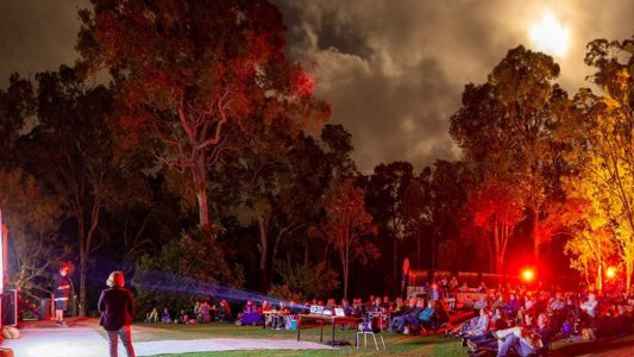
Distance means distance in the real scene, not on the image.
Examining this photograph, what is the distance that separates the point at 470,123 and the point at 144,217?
20522 mm

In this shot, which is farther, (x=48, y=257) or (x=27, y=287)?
(x=48, y=257)

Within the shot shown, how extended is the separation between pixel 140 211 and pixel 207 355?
30375mm

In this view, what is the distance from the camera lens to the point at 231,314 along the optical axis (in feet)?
83.4

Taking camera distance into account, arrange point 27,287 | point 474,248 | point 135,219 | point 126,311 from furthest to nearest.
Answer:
point 474,248 → point 135,219 → point 27,287 → point 126,311

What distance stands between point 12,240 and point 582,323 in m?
24.3

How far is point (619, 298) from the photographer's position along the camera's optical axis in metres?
24.8

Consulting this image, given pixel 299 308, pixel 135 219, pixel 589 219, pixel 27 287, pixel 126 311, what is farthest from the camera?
pixel 135 219

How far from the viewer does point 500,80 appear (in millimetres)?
35129

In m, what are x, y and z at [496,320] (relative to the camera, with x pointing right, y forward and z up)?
(3.60, 13.69, -2.85)

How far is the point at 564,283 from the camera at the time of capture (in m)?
43.5

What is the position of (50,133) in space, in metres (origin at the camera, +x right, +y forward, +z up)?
(-13.84, 35.55, 2.32)

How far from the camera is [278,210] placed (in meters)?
41.0

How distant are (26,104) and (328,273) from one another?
1759 cm

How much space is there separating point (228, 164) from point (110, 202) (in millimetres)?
6828

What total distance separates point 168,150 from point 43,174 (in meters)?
10.3

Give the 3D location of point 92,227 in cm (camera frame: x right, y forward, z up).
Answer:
(-1232, 3753, -271)

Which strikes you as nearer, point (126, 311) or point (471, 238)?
point (126, 311)

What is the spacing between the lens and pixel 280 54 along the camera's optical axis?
28052 mm

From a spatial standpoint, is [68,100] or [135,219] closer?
[68,100]

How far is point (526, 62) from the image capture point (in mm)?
34808

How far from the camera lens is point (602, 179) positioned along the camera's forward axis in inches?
1136

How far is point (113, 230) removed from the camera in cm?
4182
